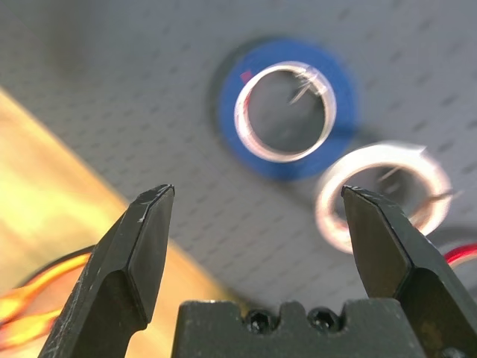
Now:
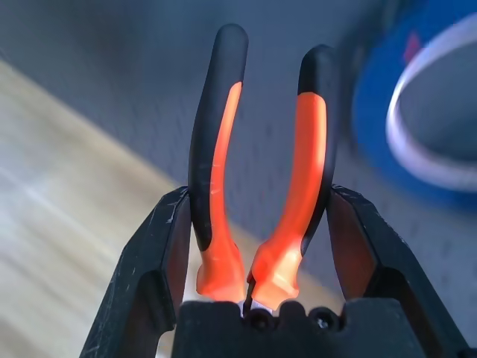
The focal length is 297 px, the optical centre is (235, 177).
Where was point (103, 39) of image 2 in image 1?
[60, 42]
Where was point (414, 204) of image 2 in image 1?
[258, 182]
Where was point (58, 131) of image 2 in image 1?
out of view
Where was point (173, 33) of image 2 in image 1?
[116, 47]
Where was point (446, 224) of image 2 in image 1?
[276, 198]
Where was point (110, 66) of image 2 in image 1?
[61, 63]
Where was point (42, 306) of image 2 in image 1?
out of view
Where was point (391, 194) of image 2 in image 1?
[245, 175]
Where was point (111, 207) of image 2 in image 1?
[30, 174]
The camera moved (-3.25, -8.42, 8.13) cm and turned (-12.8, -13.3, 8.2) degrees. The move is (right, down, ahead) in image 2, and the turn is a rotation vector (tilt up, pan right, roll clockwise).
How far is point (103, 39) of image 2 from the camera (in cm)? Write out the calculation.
Same point in image 1: (60, 42)
Lens distortion: small
Corrected for the turn = (60, 42) rotated by (12.8, 13.3, -8.2) degrees = (107, -3)
Shift in y = -3 - 39 = -42 px
Pixels from centre = -3 - 177 = -180 px
Depth = (focal length × move down - pixels from centre × move ahead) / shift = (297 × (-8.42) - (-180) × 8.13) / (-42) = (-2500.74 - (-1463.4)) / (-42) = -1037.34 / (-42) = 24.7 cm
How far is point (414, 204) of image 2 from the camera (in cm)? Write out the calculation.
Same point in image 1: (258, 182)
Lens distortion: small
Corrected for the turn = (258, 182) rotated by (12.8, 13.3, -8.2) degrees = (327, 104)
Shift in y = 104 - 204 = -100 px
Pixels from centre = 104 - 177 = -73 px
Depth = (focal length × move down - pixels from centre × move ahead) / shift = (297 × (-8.42) - (-73) × 8.13) / (-100) = (-2500.74 - (-593.49)) / (-100) = -1907.25 / (-100) = 19.1 cm
